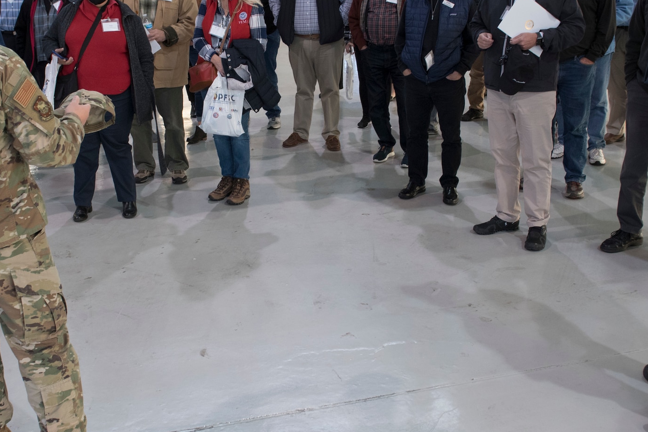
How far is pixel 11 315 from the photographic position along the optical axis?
6.41ft

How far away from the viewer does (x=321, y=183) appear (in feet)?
16.4

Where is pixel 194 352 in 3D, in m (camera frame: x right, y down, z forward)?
(-0.56, 0.59, 2.91)

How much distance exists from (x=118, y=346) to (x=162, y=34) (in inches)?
98.1

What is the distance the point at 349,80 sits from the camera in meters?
5.78

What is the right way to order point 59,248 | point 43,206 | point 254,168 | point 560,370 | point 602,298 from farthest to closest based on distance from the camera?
point 254,168, point 59,248, point 602,298, point 560,370, point 43,206

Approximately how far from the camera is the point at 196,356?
2884 mm

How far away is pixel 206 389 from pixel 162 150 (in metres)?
2.72

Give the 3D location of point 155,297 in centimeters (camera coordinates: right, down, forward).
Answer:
(-84, 41, 338)

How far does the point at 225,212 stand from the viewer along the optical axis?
4499 mm

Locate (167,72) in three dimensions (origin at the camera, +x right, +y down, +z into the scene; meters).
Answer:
(-1.13, -1.03, 4.79)

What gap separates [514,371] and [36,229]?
6.20 ft

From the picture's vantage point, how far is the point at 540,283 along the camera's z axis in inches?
138

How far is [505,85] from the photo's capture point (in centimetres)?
372

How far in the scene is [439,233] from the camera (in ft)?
13.5

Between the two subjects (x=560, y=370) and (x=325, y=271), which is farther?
(x=325, y=271)

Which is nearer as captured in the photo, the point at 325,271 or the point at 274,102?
the point at 325,271

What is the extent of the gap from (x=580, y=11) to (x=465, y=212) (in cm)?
139

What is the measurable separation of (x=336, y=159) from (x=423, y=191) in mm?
1006

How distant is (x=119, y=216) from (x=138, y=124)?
2.37ft

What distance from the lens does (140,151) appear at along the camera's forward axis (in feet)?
16.5

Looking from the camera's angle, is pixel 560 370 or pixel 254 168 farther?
pixel 254 168

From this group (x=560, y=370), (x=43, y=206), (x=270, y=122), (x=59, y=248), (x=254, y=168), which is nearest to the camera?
(x=43, y=206)
